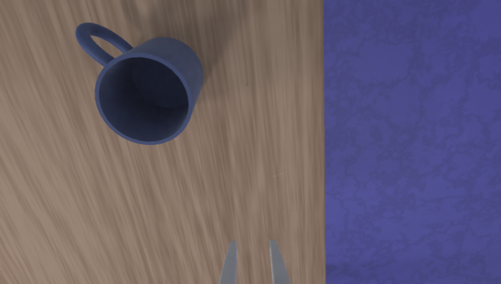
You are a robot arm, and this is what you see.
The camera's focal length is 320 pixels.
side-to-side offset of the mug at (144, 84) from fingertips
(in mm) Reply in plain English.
The arm's lateral step to align the jaws with the mug at (144, 84) is 103mm left.
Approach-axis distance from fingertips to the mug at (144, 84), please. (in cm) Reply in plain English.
Looking down the gripper's axis, the fingertips are behind the mug at (144, 84) by 18.1cm.
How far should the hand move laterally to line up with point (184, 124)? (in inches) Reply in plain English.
To be in line with point (184, 124), the fingertips should slide 2.0in left.
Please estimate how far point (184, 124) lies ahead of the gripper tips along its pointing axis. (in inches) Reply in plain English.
Depth-wise, along the approach, point (184, 124) lies in front of the fingers by 4.0in.
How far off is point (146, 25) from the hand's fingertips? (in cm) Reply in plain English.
The distance separating point (146, 25) from the fingertips is 22.7cm.
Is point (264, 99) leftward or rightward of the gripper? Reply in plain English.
Point (264, 99) is positioned to the gripper's right.
